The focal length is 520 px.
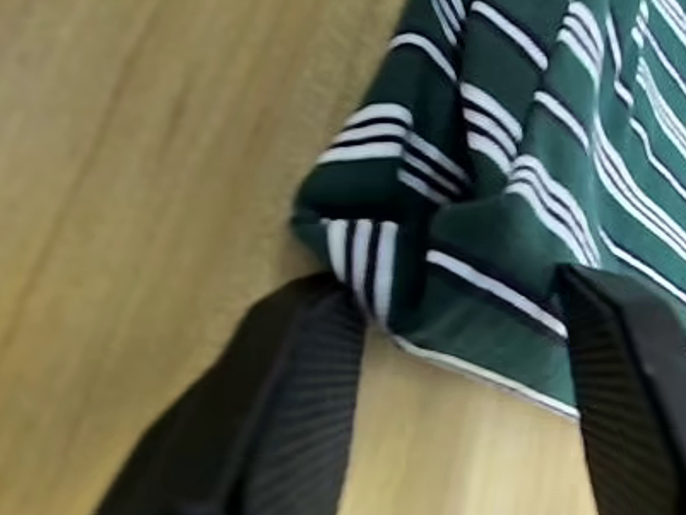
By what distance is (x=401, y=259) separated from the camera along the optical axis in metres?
0.091

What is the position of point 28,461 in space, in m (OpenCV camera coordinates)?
(-0.054, 0.035, 0.100)

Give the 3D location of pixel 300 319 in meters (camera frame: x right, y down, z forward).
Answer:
(-0.006, 0.009, 0.074)

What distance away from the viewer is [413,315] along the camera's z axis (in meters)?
0.095

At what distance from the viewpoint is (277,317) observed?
76 mm

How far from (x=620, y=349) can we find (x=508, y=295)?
0.027 m

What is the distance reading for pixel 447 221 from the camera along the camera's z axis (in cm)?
9.0

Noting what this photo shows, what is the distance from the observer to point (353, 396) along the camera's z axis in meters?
0.086

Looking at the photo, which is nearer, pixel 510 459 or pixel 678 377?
pixel 678 377

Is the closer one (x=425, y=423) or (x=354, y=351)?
(x=354, y=351)

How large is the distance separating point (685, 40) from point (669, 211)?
0.216ft

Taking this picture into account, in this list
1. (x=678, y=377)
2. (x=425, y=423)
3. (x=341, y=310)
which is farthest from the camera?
(x=425, y=423)

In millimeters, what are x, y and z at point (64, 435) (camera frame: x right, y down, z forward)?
(-49, 31, 100)

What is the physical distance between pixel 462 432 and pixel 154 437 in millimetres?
91

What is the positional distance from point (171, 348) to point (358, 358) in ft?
0.117

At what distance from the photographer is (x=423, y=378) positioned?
127 mm

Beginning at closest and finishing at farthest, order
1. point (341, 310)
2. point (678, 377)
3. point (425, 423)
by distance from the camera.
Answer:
point (678, 377), point (341, 310), point (425, 423)

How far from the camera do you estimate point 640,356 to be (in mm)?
62

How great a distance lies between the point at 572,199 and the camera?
10.5 cm

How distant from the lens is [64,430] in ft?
0.328

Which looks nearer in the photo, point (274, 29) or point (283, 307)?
point (283, 307)

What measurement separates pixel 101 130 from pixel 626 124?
0.467ft
